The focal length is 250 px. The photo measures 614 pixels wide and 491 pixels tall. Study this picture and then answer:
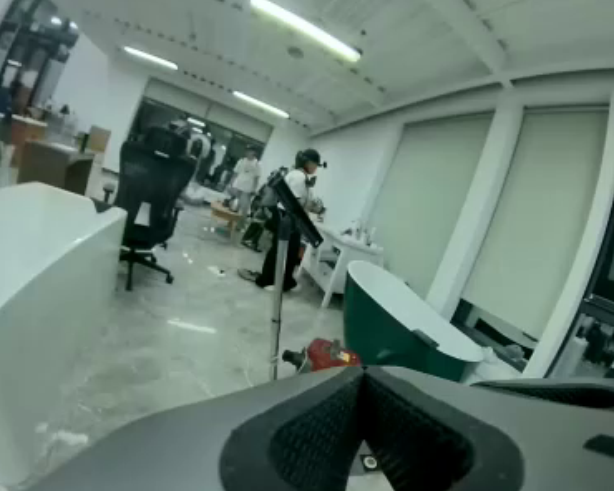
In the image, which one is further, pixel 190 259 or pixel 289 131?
pixel 289 131

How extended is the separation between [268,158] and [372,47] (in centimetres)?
321.3

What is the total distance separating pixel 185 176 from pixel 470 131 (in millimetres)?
2716

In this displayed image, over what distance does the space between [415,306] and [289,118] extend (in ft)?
15.131

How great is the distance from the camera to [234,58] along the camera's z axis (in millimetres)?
3913

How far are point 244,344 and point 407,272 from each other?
70.21 inches

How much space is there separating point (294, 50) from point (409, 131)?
5.991ft

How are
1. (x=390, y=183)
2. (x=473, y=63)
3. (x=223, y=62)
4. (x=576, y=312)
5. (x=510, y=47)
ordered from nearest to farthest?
(x=576, y=312)
(x=510, y=47)
(x=473, y=63)
(x=390, y=183)
(x=223, y=62)

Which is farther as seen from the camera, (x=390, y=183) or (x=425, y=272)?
(x=390, y=183)

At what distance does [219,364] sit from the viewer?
138.4 cm

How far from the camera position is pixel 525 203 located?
1511mm

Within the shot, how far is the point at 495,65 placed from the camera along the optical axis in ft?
4.787

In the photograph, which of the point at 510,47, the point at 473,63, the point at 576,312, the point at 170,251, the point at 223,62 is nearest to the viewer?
the point at 576,312

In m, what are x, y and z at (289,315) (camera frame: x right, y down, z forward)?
(-0.167, 0.635, 2.254)

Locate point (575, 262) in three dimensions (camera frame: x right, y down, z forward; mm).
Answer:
(1586, 116, 982)

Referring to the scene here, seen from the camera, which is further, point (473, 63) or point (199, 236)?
point (199, 236)

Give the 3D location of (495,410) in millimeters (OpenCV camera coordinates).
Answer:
(52, 49, 52)

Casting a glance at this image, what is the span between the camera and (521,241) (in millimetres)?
1489

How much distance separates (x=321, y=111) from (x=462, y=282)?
4.453 m

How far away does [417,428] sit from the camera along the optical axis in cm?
6.1

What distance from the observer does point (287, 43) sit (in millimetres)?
2730

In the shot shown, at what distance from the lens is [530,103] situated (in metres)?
1.481

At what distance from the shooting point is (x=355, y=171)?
386.6 cm
